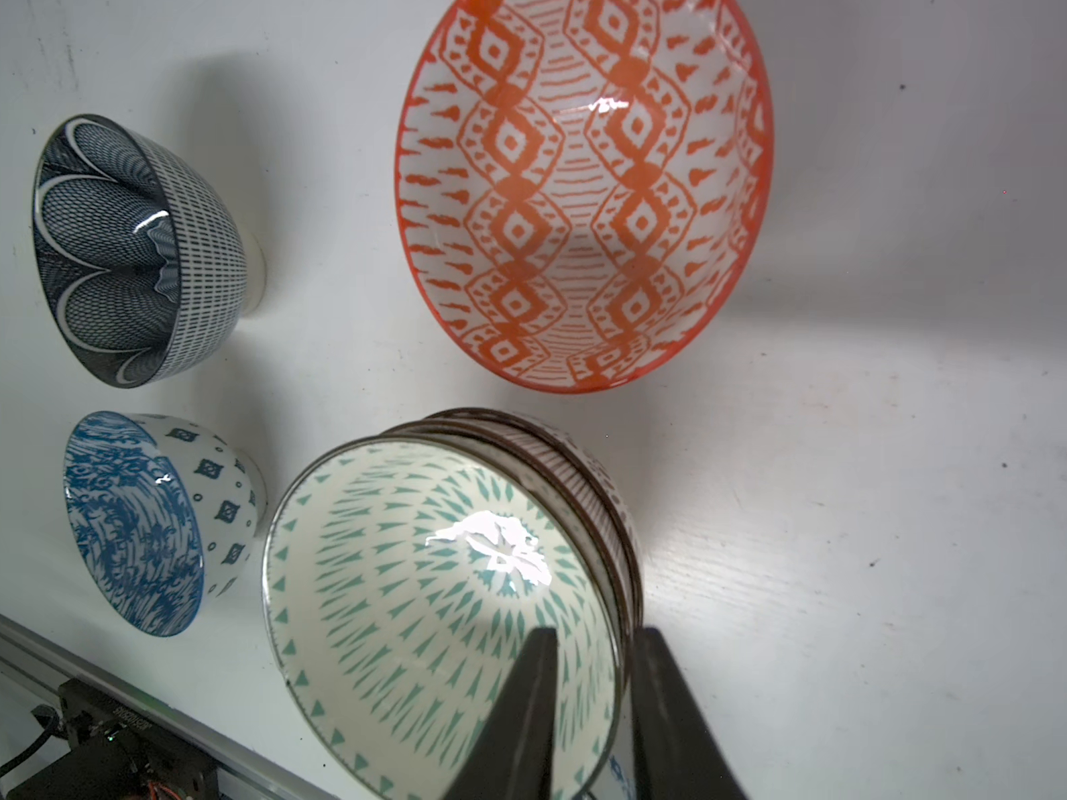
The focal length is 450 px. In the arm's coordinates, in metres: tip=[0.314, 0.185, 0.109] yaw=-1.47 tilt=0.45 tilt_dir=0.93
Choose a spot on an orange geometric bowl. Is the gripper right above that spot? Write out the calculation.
Orange geometric bowl: at (587, 127)
Where the gripper would land: (666, 484)
Gap right in the picture ≈ -0.031 m
Gap up in the picture ≈ 0.129 m
Picture right, in the arm's axes = (cos(yaw), sin(yaw)) = (cos(-1.47), sin(-1.47)) = (0.101, -0.995)
Picture up, in the arm's axes = (-sin(yaw), cos(yaw)) = (0.995, 0.101)
Move = gap right × picture right + gap up × picture up = -0.031 × (0.101, -0.995) + 0.129 × (0.995, 0.101) = (0.125, 0.044) m
Goal = tip + move = (0.314, 0.185) + (0.125, 0.044) = (0.439, 0.229) m
Length of the move = √(0.125² + 0.044²) = 0.133 m
Lined up (within 0.02 m)? 0.133 ≥ 0.02, so no
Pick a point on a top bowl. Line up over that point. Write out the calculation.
Top bowl: at (140, 256)
Where the gripper would land: (666, 484)
Gap right in the picture ≈ -0.287 m
Gap up in the picture ≈ 0.093 m
Picture right, in the arm's axes = (cos(yaw), sin(yaw)) = (cos(-1.47), sin(-1.47)) = (0.101, -0.995)
Picture up, in the arm's axes = (-sin(yaw), cos(yaw)) = (0.995, 0.101)
Move = gap right × picture right + gap up × picture up = -0.287 × (0.101, -0.995) + 0.093 × (0.995, 0.101) = (0.064, 0.295) m
Goal = tip + move = (0.314, 0.185) + (0.064, 0.295) = (0.378, 0.480) m
Length of the move = √(0.064² + 0.295²) = 0.302 m
Lined up before the move (within 0.02 m)? 0.302 ≥ 0.02, so no
